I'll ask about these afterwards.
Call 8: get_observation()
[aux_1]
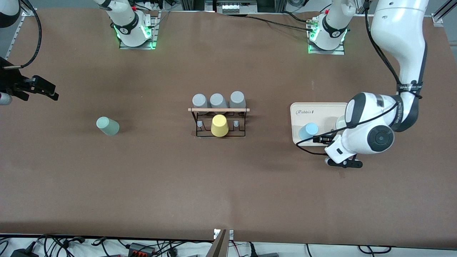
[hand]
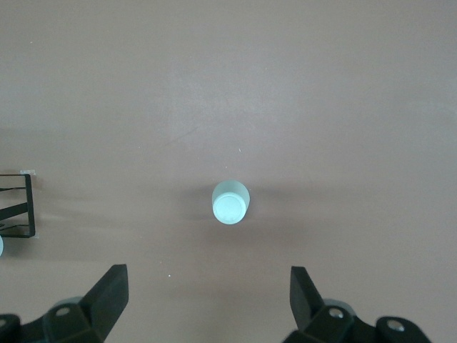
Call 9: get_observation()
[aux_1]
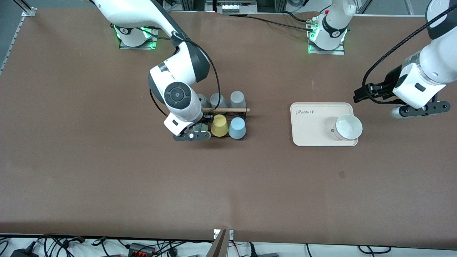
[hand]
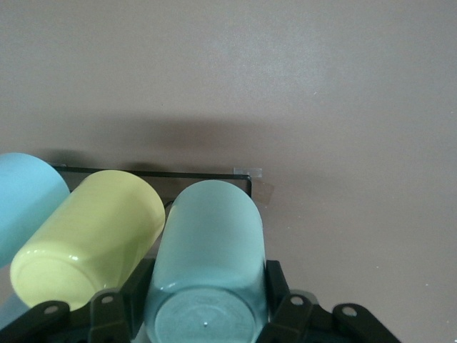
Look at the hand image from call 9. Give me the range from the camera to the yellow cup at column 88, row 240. 156 millimetres
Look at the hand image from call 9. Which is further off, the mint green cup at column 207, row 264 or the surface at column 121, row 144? the surface at column 121, row 144
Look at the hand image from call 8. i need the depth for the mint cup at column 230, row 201 465 millimetres
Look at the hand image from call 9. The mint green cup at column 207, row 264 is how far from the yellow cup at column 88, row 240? 80 millimetres
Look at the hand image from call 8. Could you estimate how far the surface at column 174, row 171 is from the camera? 549 millimetres
